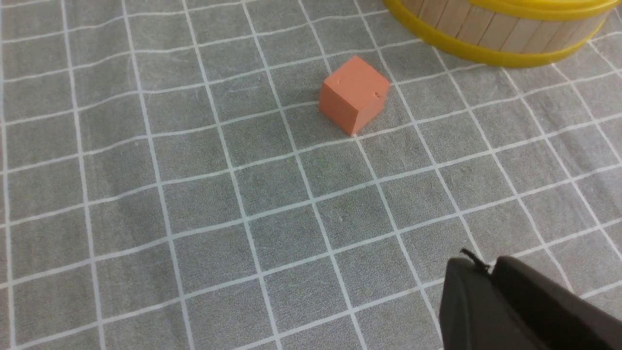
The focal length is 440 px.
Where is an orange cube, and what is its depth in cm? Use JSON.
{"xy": [354, 94], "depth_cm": 31.0}
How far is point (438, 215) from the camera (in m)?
0.312
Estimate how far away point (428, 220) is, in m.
0.309
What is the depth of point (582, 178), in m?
0.337
